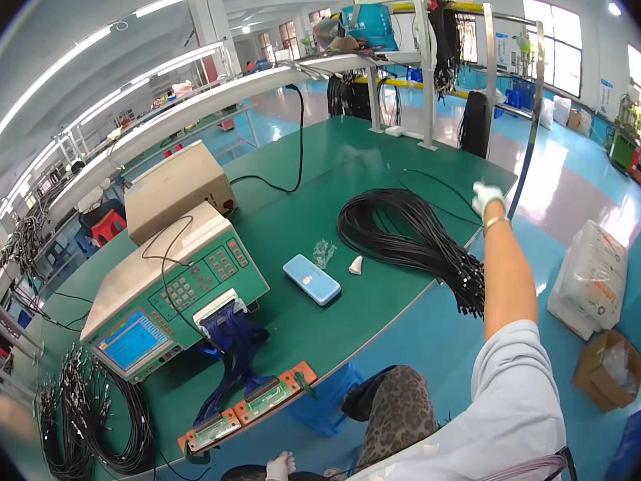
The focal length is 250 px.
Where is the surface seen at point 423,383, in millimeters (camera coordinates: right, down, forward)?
(265, 368, 517)

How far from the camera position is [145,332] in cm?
37.1

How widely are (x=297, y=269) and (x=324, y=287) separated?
9.5 centimetres

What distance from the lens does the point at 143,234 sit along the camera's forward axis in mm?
680

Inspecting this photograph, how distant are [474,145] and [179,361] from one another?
1.477m

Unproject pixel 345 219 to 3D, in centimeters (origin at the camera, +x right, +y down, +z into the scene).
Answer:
(7.3, -6.1, 72.5)

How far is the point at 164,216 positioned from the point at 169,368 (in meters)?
0.496

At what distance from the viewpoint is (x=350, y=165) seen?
1.012 m

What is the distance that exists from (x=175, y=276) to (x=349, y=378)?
24.22 inches

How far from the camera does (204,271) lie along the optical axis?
0.415m

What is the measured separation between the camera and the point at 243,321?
432 mm

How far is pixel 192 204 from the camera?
30.33 inches

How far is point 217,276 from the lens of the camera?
431mm

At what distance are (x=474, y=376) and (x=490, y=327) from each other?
0.234 ft

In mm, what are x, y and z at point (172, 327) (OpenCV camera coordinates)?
(-296, 172, 404)

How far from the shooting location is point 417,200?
0.713 m

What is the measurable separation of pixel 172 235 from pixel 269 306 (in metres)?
0.321

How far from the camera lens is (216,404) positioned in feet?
1.288
